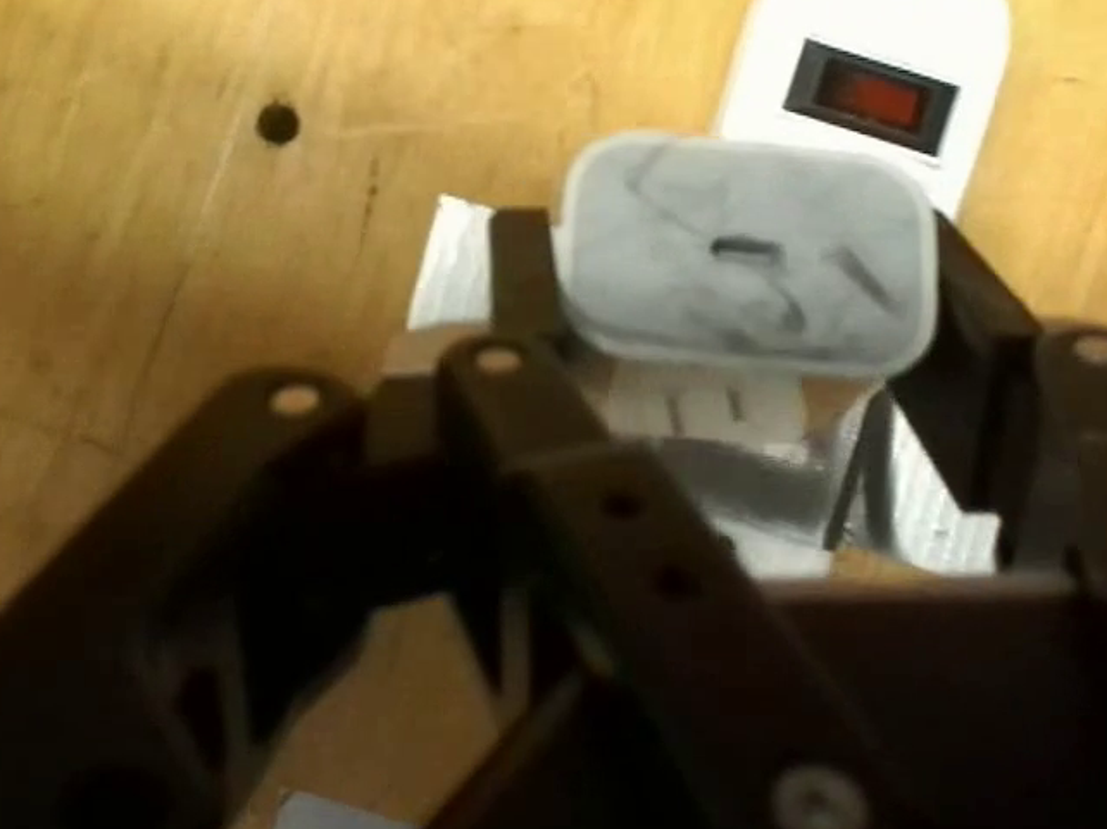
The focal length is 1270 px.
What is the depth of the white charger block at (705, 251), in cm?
14.0
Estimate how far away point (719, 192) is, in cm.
14.4
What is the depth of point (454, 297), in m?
0.277
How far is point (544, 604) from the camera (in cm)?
9.8
